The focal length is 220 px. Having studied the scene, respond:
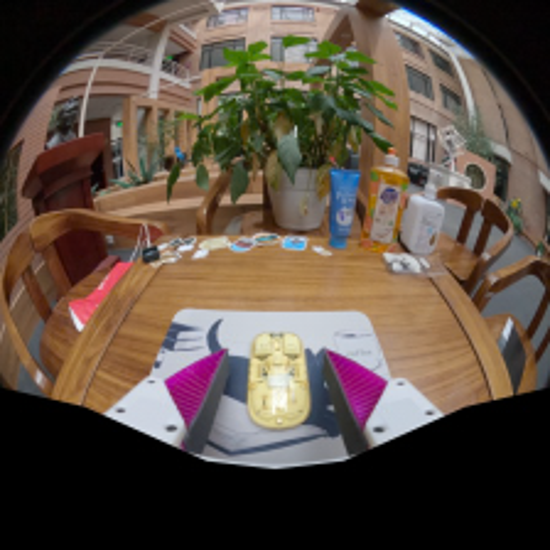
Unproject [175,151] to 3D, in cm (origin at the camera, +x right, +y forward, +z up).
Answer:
(-281.8, 484.3, 348.7)

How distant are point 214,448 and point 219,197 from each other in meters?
0.906

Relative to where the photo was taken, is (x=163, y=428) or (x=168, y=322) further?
(x=168, y=322)

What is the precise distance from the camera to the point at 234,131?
808 mm

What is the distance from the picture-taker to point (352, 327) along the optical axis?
253mm

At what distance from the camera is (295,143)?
56.5 centimetres

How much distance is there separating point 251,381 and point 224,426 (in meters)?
0.052

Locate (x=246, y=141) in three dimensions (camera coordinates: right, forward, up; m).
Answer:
(-0.107, 0.692, 0.501)

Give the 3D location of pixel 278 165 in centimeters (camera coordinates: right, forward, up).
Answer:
(1.2, 69.8, 38.7)

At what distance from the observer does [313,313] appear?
10.88 inches

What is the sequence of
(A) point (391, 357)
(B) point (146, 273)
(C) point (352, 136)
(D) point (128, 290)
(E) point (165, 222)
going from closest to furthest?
(A) point (391, 357) → (D) point (128, 290) → (B) point (146, 273) → (C) point (352, 136) → (E) point (165, 222)

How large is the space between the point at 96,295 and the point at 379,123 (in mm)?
1755

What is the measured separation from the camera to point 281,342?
0.706 ft

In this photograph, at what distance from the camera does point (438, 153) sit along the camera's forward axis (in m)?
4.721

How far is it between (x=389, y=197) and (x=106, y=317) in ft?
1.753

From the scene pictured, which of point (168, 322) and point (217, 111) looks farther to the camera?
point (217, 111)

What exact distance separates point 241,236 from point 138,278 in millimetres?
241

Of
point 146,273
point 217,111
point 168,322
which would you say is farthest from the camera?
point 217,111

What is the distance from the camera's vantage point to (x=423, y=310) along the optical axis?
0.272 metres

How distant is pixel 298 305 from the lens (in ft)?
0.953

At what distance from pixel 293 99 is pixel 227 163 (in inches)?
16.75

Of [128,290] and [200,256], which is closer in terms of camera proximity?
[128,290]

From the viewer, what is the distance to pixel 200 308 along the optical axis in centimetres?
28.4
